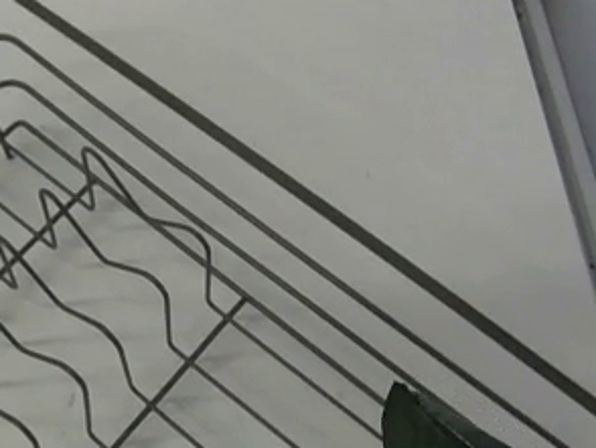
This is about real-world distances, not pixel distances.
Going straight from point (359,446) to point (536,331) covers 12cm.
From the look of it, point (282,420) is 41cm from the camera.
Point (384,299) sits 45cm from the camera.
The distance from the camera to point (264,319) is 43cm.
Point (359,446) sits 41cm from the camera.
Seen from the camera, point (546,315) lies at a depth of 45cm.
The 3D distance between point (546,315) and point (282,420) comes to 16cm.
Point (171,357) lies at roughly 42cm from the camera.
